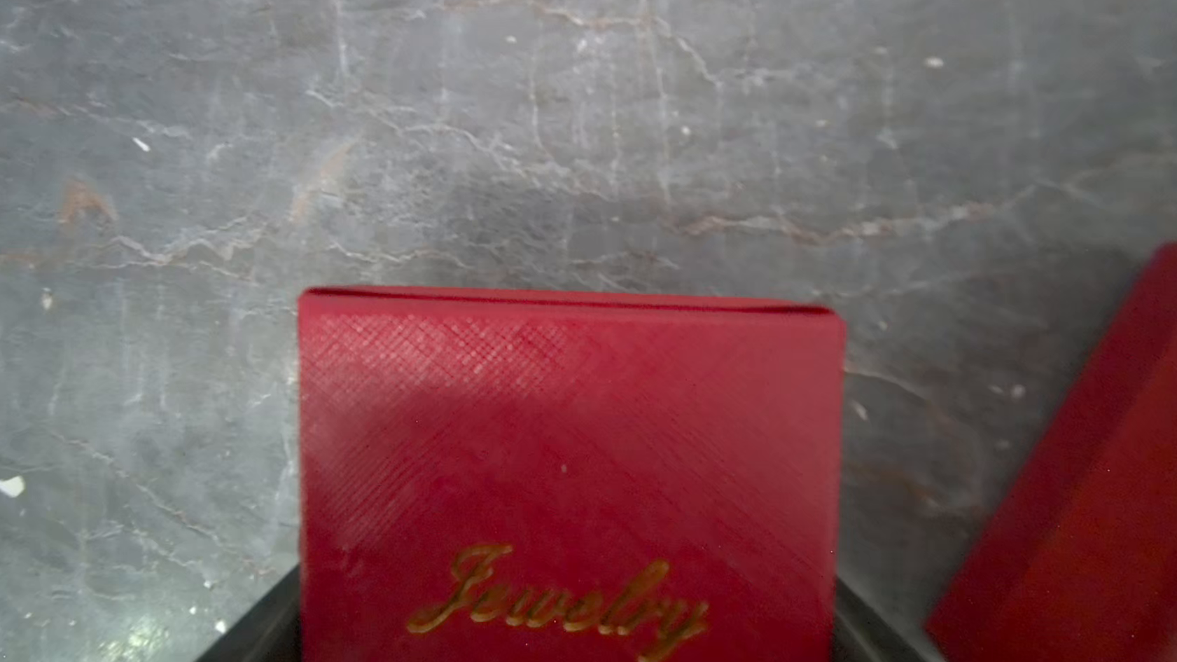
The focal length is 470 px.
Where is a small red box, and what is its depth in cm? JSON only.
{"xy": [569, 460], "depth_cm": 6.6}
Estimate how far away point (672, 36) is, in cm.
10.2
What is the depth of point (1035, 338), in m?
0.09
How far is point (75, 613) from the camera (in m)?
0.14
